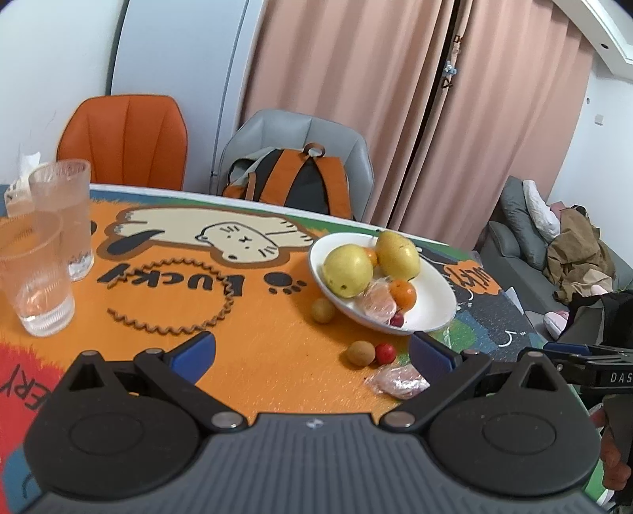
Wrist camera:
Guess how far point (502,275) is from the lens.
67.9 inches
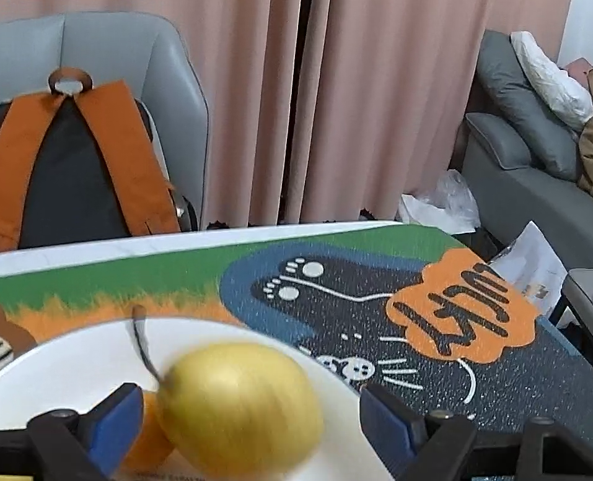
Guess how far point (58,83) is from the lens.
21.2 inches
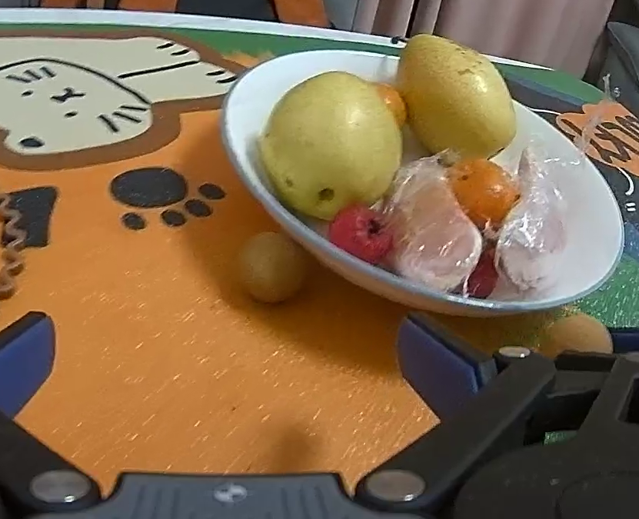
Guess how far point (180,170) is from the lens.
10.8 inches
